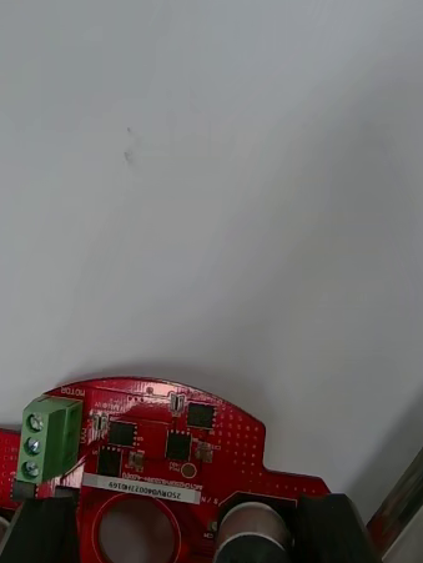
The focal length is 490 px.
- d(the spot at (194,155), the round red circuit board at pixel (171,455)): 2.9 in.
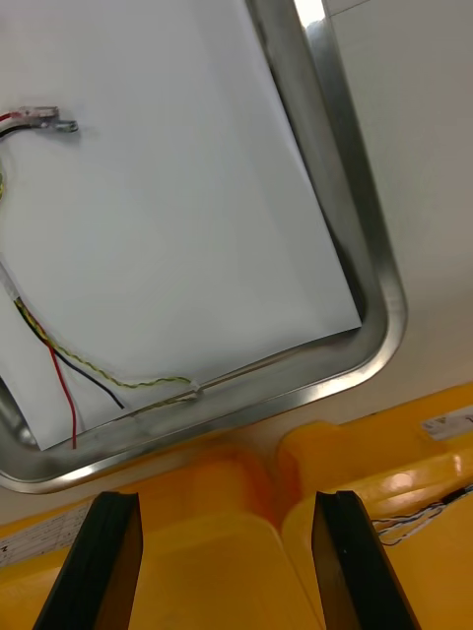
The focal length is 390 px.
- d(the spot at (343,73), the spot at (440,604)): 15.1 in.
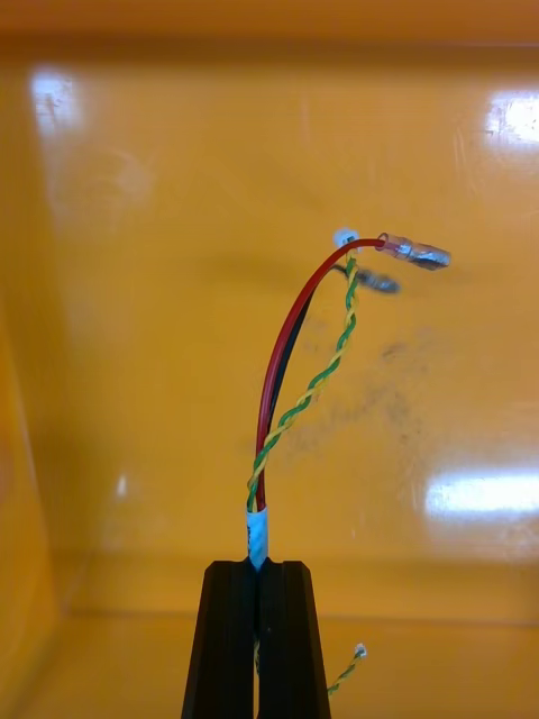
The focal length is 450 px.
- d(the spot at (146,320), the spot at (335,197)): 3.5 in.
